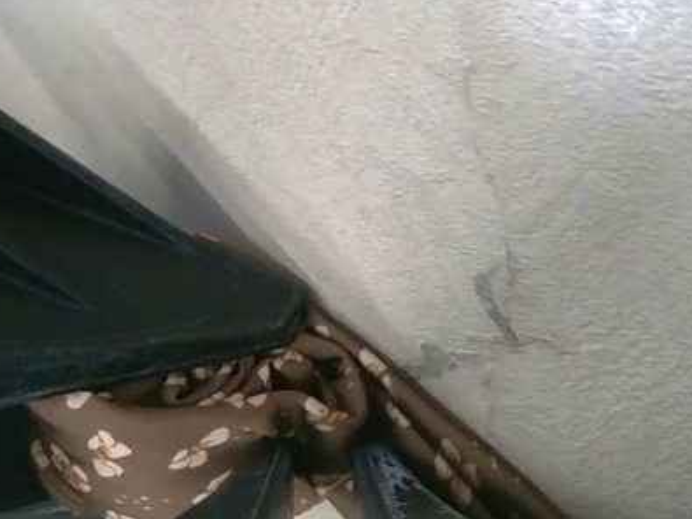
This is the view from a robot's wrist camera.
Find the depth of the surface at (184, 9). Use cm. Just the number.
14.6
depth from camera for the surface at (375, 476)
Use cm. Just the number.
11.4
distance from the surface at (584, 488) to the surface at (324, 512) in cm? Just the number.
8.5
